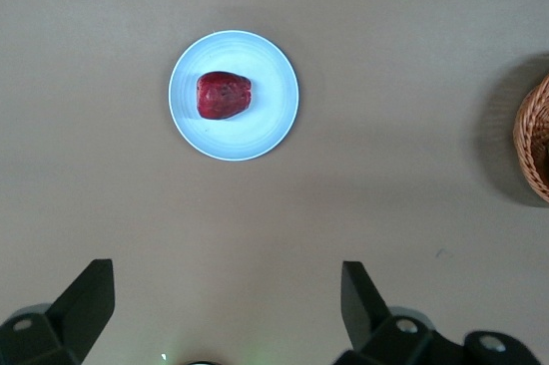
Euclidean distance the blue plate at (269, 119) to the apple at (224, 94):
0.10 m.
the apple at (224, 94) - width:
0.08 m.
